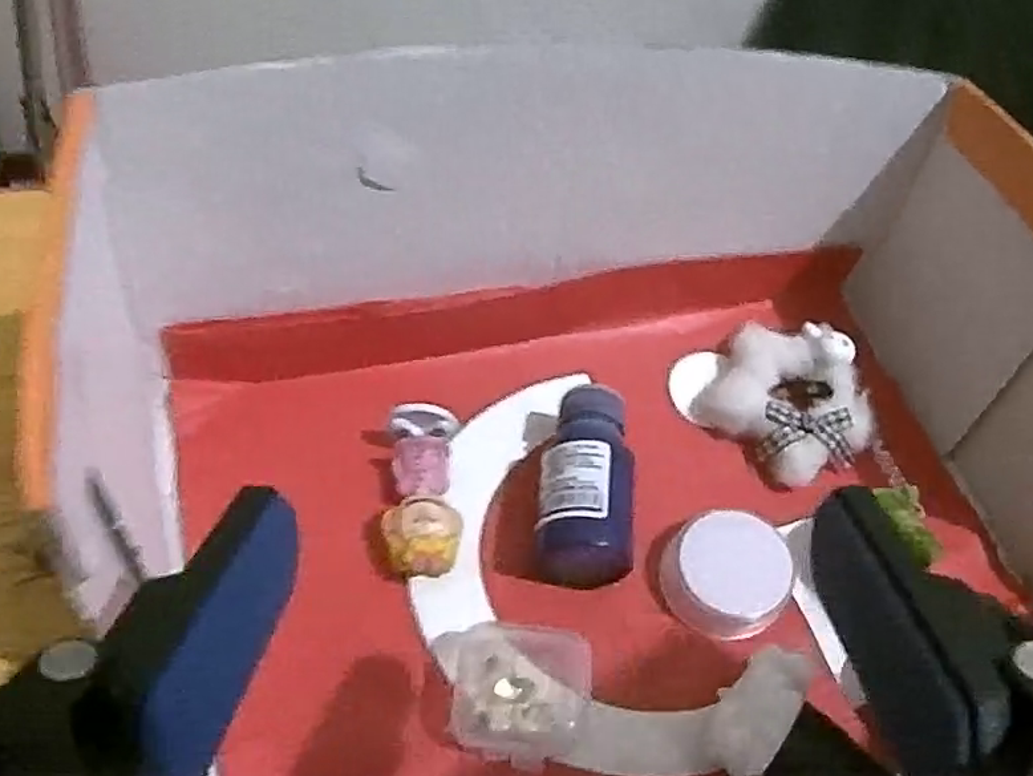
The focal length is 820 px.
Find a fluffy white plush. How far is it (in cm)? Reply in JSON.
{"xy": [782, 388], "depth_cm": 27.1}
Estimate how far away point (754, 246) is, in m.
0.286
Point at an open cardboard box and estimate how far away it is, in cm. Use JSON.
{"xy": [510, 142], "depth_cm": 22.3}
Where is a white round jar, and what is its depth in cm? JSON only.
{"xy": [730, 573], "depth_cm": 21.7}
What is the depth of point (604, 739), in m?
0.185
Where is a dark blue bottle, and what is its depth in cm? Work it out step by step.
Position in the image: (580, 488)
Endpoints: (537, 486), (634, 486)
Size in pixels = 634 - 537 = 97 px
Physical size ≈ 2.6 cm
Depth = focal length · physical size / size in pixels = 820 · 2.6 / 97 = 22.0 cm
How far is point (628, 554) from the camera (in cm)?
20.6
